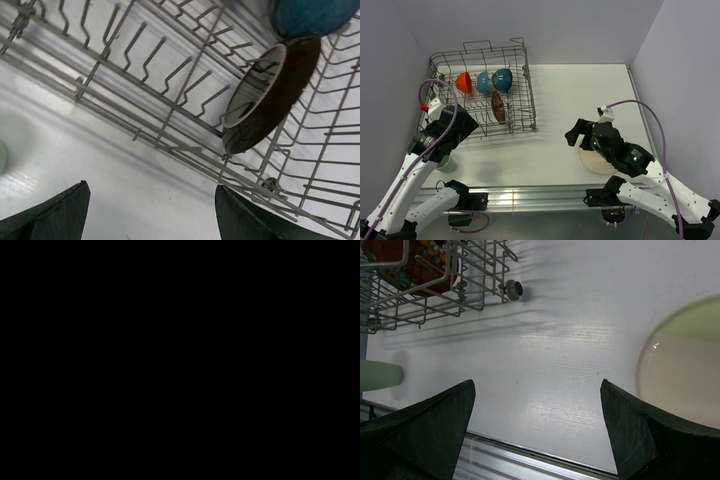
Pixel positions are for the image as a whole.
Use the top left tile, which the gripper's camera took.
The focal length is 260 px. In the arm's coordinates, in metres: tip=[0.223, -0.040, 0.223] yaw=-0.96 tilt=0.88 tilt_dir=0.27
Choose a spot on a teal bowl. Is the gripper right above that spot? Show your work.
Teal bowl: at (314, 15)
Where the gripper would land: (98, 161)
Error right in the picture ≈ 0.259 m
Error up in the picture ≈ 0.194 m
Picture right, in the arm's axes = (cos(yaw), sin(yaw)) = (cos(-0.96), sin(-0.96)) = (0.574, -0.819)
Picture up, in the arm's axes = (-sin(yaw), cos(yaw)) = (0.819, 0.574)
Move = error right × picture right + error up × picture up = 0.259 × (0.574, -0.819) + 0.194 × (0.819, 0.574) = (0.308, -0.101) m
Goal = tip + move = (0.223, -0.040) + (0.308, -0.101) = (0.531, -0.141) m
Distance to move = √(0.308² + (-0.101)²) = 0.324 m
Lined up (within 0.02 m)? 0.324 ≥ 0.02, so no
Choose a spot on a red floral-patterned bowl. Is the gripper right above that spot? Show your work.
Red floral-patterned bowl: at (270, 91)
Where the gripper would land: (98, 161)
Error right in the picture ≈ 0.144 m
Error up in the picture ≈ 0.079 m
Picture right, in the arm's axes = (cos(yaw), sin(yaw)) = (cos(-0.96), sin(-0.96)) = (0.574, -0.819)
Picture up, in the arm's axes = (-sin(yaw), cos(yaw)) = (0.819, 0.574)
Move = error right × picture right + error up × picture up = 0.144 × (0.574, -0.819) + 0.079 × (0.819, 0.574) = (0.147, -0.073) m
Goal = tip + move = (0.223, -0.040) + (0.147, -0.073) = (0.370, -0.113) m
Distance to move = √(0.147² + (-0.073)²) = 0.164 m
Lined up (within 0.02 m)? 0.164 ≥ 0.02, so no
